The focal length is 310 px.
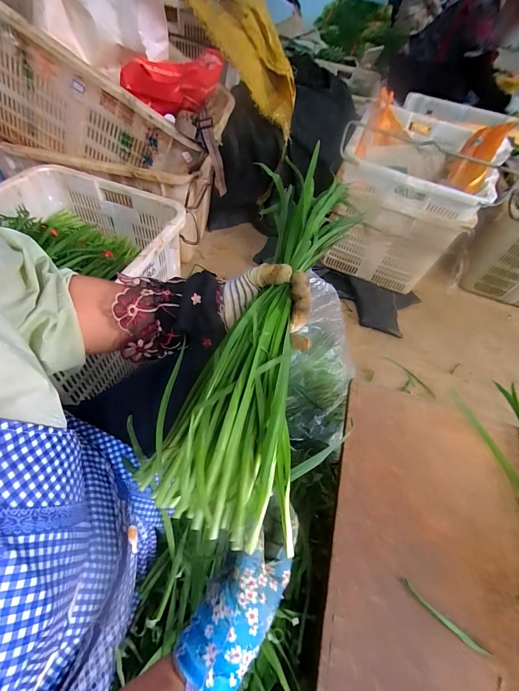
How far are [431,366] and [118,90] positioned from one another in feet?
3.787

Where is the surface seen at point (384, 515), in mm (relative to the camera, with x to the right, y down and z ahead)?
(163, 220, 401)

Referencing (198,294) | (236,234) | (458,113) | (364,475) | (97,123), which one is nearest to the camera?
(198,294)

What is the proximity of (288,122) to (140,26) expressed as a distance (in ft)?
1.620

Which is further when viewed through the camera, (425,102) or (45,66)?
(425,102)

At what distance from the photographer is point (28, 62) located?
67.9 centimetres

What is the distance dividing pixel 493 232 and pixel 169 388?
1.307m

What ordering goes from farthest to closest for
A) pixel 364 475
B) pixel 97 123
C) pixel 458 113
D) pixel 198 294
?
pixel 458 113 → pixel 97 123 → pixel 364 475 → pixel 198 294

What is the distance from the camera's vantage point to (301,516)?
0.481m

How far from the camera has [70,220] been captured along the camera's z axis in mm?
860

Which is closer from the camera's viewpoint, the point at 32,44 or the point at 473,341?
the point at 32,44

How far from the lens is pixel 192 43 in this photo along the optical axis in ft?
3.235

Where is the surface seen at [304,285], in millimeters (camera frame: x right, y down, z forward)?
(48, -64, 329)

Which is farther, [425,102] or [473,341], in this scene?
[425,102]

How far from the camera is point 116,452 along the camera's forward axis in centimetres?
36.7

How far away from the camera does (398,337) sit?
1070 millimetres

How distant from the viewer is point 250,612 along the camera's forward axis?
0.767ft

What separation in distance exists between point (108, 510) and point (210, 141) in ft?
2.816

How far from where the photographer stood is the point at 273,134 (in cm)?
108.3

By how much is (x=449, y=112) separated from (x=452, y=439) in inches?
73.84

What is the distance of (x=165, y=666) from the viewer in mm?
235

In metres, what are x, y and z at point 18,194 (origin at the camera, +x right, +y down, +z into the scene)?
(-0.597, -0.373, 0.766)

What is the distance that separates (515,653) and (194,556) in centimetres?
36.7
